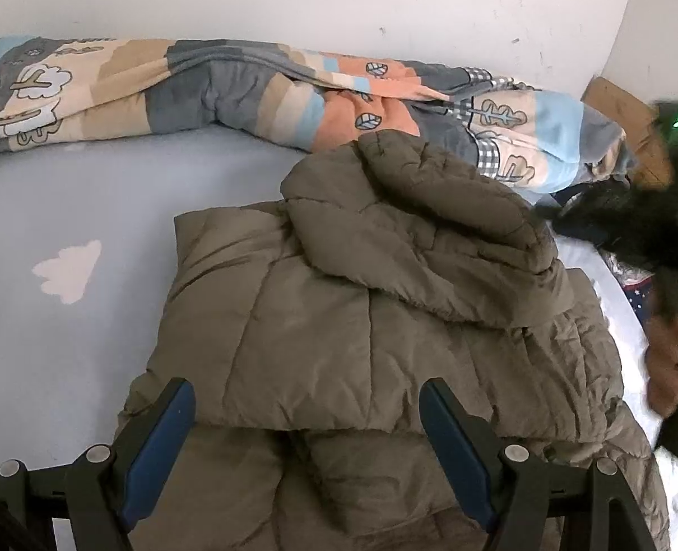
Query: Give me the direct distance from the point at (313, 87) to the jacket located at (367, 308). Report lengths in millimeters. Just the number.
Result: 427
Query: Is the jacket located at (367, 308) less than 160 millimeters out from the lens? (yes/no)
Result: no
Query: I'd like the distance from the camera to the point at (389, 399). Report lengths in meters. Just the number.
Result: 0.174
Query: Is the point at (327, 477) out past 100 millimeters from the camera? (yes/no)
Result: yes
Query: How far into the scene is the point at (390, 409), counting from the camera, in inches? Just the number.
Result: 6.8
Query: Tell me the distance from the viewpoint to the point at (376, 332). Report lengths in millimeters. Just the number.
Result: 202
